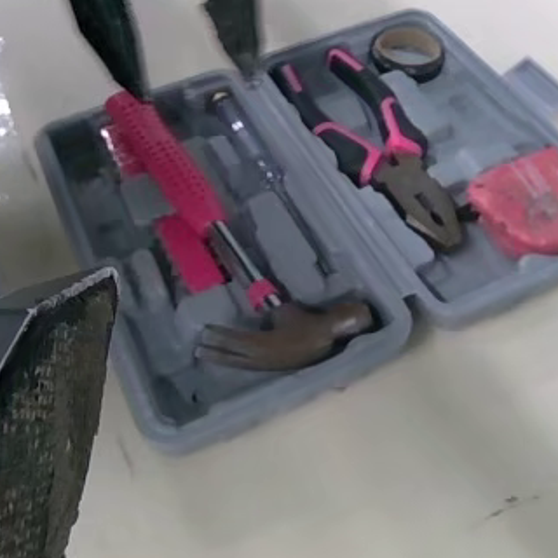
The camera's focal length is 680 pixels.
Find the depth of the tape measure. Report lengths in cm. Answer in JSON.

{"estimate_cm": 31.1}

Ranking the pliers and the tape roll by distance from the camera, which comes out farther? Answer in JSON.

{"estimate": "tape roll"}

Quick check: width of the tape roll, in cm? Answer in JSON.

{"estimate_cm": 4.3}

what is distance of the hammer to the camera
Report lengths in cm. Answer in JSON.

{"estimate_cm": 33.4}

